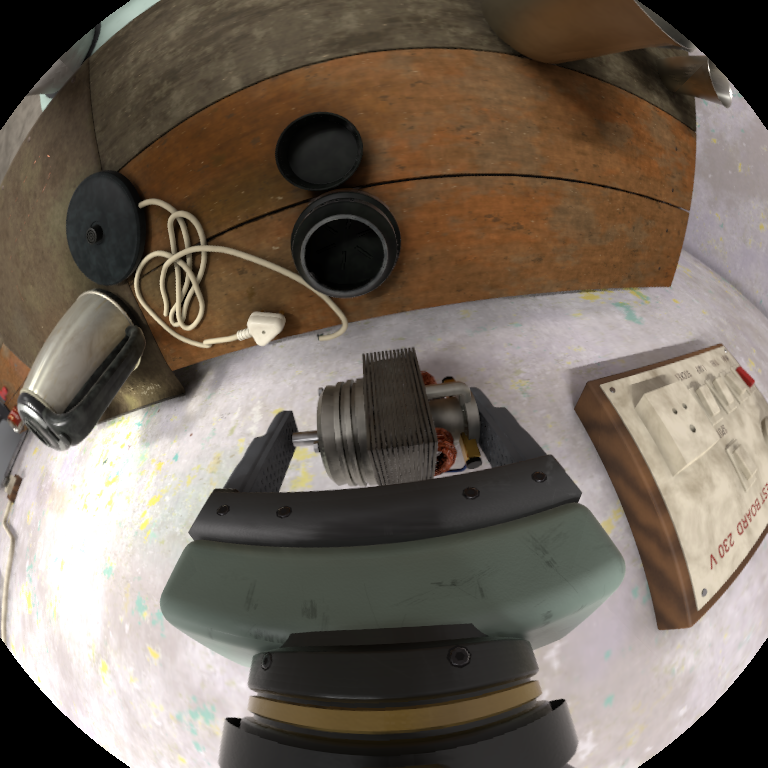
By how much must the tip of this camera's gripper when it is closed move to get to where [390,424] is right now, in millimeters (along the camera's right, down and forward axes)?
(6, -2, -52)

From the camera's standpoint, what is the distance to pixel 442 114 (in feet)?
0.535

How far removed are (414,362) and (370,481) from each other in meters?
0.062

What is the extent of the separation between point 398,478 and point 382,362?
57 millimetres

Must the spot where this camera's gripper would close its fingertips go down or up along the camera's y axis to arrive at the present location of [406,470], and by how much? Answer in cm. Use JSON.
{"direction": "down", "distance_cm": 2.0}

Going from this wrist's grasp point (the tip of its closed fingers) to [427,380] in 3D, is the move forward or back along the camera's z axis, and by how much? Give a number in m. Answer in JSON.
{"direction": "back", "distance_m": 0.018}

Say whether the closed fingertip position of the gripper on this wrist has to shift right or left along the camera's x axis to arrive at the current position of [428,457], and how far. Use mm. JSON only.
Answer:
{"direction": "right", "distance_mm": 22}

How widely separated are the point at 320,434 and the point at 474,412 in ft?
0.238

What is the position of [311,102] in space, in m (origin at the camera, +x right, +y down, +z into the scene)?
(-0.064, -0.247, 0.147)

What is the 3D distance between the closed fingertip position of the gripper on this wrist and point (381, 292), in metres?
0.183

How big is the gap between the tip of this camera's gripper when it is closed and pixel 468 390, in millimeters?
59

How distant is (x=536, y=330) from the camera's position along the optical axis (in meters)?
0.332

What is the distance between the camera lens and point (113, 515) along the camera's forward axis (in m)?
0.224

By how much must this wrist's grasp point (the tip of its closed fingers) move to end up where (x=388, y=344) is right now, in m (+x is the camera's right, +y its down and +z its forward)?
(0.009, -0.070, 0.197)

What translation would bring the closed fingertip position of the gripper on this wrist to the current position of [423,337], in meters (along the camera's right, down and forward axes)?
(0.055, -0.079, 0.195)

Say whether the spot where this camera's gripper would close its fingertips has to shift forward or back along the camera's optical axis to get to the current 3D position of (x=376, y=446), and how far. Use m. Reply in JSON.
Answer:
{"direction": "back", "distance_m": 0.055}

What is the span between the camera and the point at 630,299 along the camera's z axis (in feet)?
1.158

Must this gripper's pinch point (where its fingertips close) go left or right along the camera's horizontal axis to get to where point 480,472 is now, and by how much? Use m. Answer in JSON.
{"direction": "right", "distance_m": 0.031}

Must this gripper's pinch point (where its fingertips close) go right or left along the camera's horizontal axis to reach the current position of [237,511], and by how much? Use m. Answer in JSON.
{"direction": "left", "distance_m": 0.039}

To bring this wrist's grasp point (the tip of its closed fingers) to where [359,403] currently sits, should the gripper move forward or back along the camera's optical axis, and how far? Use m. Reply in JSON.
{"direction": "back", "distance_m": 0.042}
